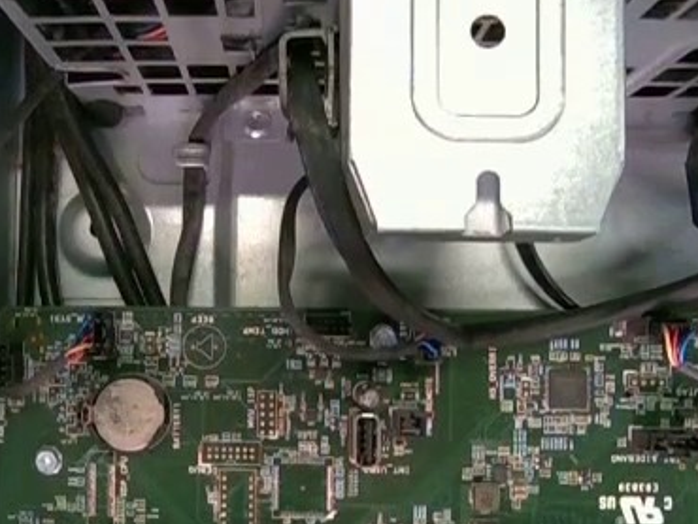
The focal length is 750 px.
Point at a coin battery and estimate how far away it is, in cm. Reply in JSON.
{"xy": [129, 415], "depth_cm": 20.6}
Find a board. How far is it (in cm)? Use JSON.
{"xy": [415, 492], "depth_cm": 20.9}
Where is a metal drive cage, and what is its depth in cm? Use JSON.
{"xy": [491, 57], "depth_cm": 12.9}
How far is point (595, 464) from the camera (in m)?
0.208
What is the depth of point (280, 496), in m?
0.210
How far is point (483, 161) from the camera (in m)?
0.129
